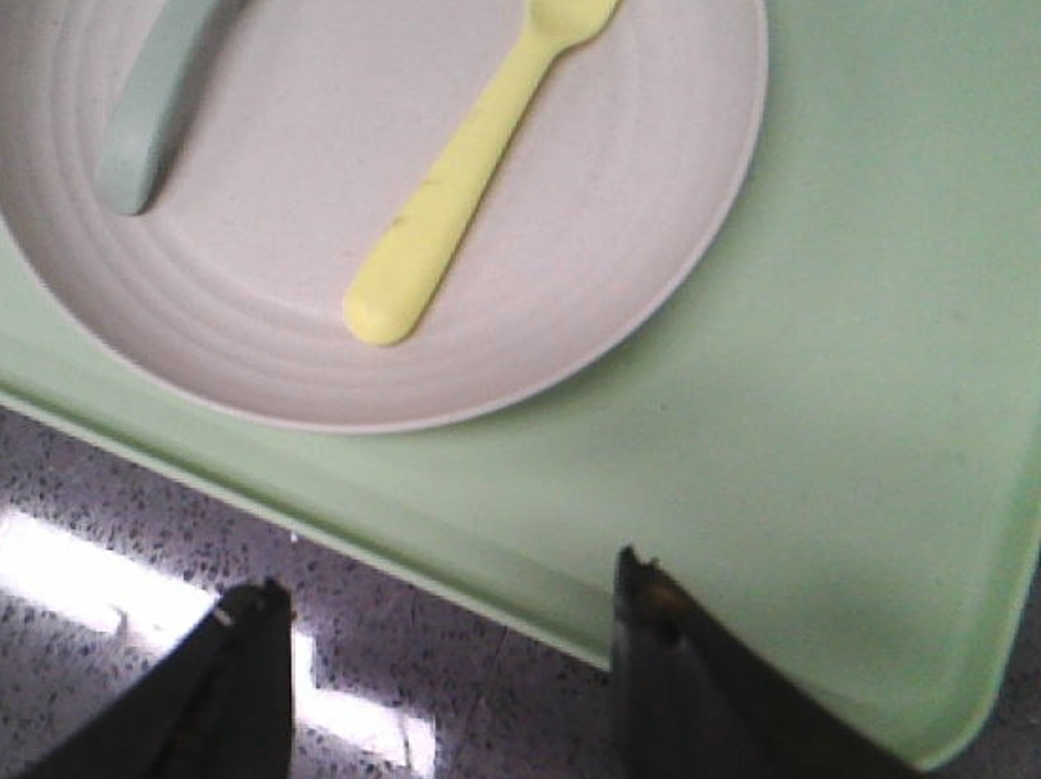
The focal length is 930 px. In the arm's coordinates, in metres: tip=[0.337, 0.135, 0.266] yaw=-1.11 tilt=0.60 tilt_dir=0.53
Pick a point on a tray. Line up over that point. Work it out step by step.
Tray: at (811, 437)
Spot straight below the gripper: (477, 629)
Gap right in the image ≈ 0.097 m
Gap up in the image ≈ 0.052 m
Image right, in the arm's axes = (cos(yaw), sin(yaw)) = (cos(-1.11), sin(-1.11)) = (0.445, -0.896)
Image up, in the arm's axes = (-sin(yaw), cos(yaw)) = (0.896, 0.445)
Move = gap right * image right + gap up * image up = 0.097 * (0.445, -0.896) + 0.052 * (0.896, 0.445) = (0.090, -0.064) m
Goal = tip + move = (0.337, 0.135) + (0.090, -0.064) = (0.427, 0.071) m
Length of the move = sqrt(0.090^2 + (-0.064)^2) = 0.110 m
Already lined up (within 0.02 m)? 0.110 >= 0.02, so no
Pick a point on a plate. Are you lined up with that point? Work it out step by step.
Plate: at (341, 74)
Spot straight below the gripper: (477, 629)
Gap right in the image ≈ -0.037 m
Gap up in the image ≈ 0.170 m
Image right, in the arm's axes = (cos(yaw), sin(yaw)) = (cos(-1.11), sin(-1.11)) = (0.445, -0.896)
Image up, in the arm's axes = (-sin(yaw), cos(yaw)) = (0.896, 0.445)
Move = gap right * image right + gap up * image up = -0.037 * (0.445, -0.896) + 0.170 * (0.896, 0.445) = (0.136, 0.109) m
Goal = tip + move = (0.337, 0.135) + (0.136, 0.109) = (0.473, 0.244) m
Length of the move = sqrt(0.136^2 + 0.109^2) = 0.174 m
Lined up (within 0.02 m)? 0.174 >= 0.02, so no
